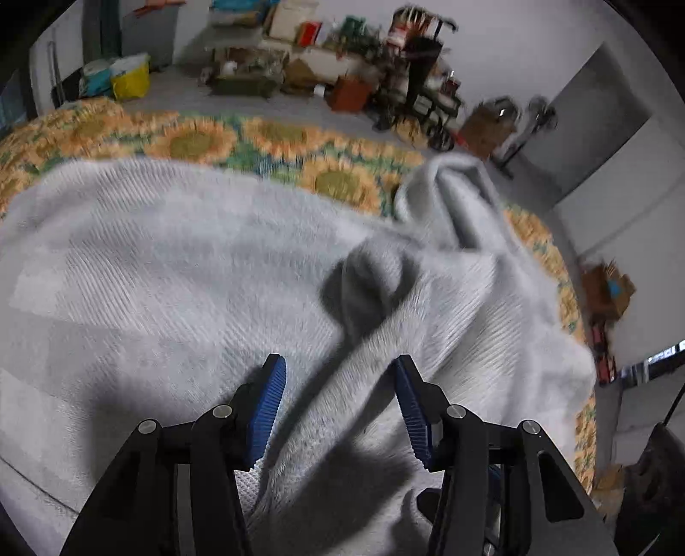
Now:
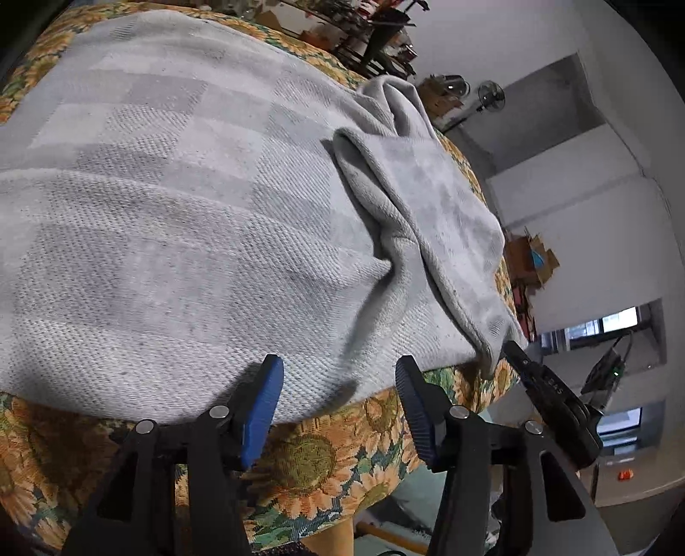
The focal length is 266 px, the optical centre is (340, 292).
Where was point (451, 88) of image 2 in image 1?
[502, 113]
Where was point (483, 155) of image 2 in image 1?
[547, 180]
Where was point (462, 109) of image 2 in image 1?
[517, 134]
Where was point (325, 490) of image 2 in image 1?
out of view
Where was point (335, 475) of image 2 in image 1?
out of view
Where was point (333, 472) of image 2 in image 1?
out of view
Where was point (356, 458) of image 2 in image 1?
out of view
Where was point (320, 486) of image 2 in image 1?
out of view
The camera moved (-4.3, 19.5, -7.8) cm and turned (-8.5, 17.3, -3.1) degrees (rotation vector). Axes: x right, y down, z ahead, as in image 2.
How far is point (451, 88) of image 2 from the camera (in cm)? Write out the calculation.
In image 1: (502, 113)
Lens distortion: too large to triangulate
Estimated depth ≈ 188.7 cm
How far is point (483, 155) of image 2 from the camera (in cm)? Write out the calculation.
In image 1: (547, 180)
Lens distortion: too large to triangulate
Estimated depth ≈ 297.4 cm
